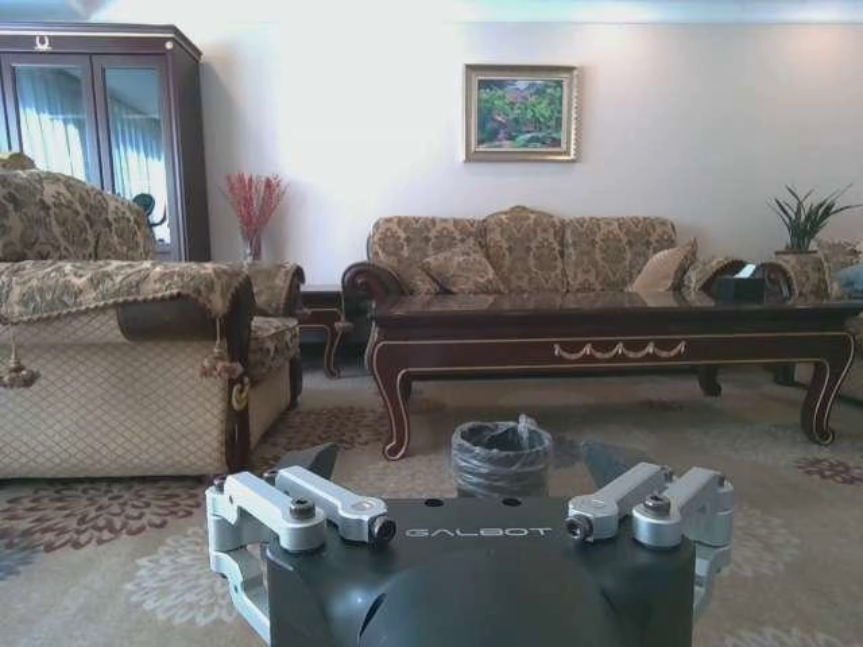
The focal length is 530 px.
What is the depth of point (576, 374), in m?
2.618
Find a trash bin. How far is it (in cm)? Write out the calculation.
Location: (502, 457)
Opposite edges: (450, 458), (551, 454)
Apparent size = √((551 − 450)² + (458 − 454)²) = 101 px
True size ≈ 22.3 cm
Depth = focal length × true size / apparent size = 530 × 22.3 / 101 = 117.0 cm
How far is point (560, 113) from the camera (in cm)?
368.0
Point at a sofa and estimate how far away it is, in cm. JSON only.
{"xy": [526, 256], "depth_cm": 349.1}
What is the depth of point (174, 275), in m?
1.370
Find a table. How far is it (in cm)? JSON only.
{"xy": [608, 349], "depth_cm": 179.0}
